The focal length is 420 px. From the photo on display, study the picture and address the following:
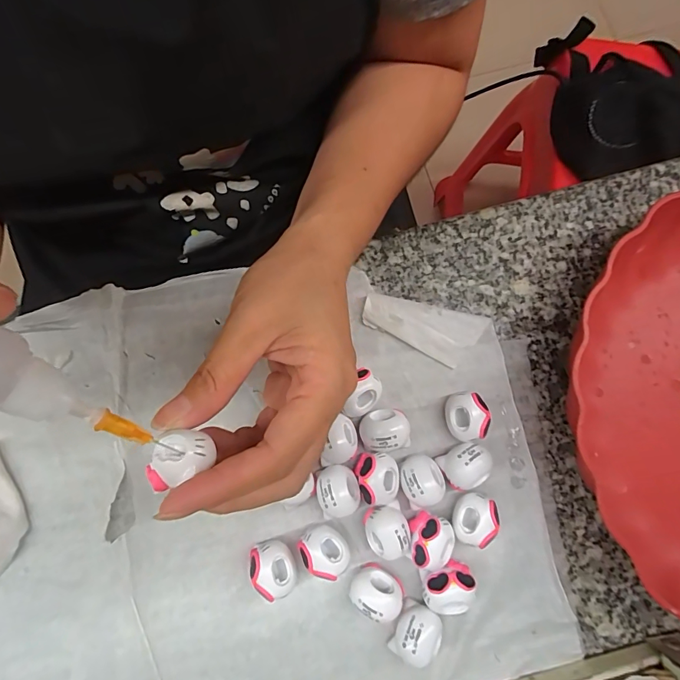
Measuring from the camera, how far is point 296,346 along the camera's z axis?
158 mm

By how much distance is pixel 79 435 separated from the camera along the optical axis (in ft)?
0.729

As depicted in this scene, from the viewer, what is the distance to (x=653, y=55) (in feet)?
1.917

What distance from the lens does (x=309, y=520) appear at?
0.716ft

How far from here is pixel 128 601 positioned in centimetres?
20.8

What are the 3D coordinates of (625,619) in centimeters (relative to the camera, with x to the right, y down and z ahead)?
(14.8, 14.4, 21.6)

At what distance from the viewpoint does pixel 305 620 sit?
0.692ft

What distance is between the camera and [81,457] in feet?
0.727

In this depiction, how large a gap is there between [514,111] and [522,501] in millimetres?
677

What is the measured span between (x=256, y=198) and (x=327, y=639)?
0.260m

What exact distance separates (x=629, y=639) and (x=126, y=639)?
254mm

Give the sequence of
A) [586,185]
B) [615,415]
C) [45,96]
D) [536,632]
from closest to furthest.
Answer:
[45,96], [536,632], [615,415], [586,185]

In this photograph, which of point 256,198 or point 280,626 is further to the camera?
point 256,198

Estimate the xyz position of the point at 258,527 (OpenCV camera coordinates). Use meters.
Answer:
(-0.042, 0.098, 0.217)

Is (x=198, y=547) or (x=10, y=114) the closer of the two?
(x=10, y=114)

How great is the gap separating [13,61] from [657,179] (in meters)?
0.338

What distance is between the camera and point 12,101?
174 millimetres

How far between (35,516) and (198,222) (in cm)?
18.9

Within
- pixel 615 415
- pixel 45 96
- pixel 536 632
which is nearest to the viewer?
pixel 45 96

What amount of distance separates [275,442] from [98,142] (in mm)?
165

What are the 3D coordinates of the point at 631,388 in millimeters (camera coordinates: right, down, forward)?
(164, 27, 234)

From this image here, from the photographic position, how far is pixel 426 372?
0.232m

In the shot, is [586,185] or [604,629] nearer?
[604,629]
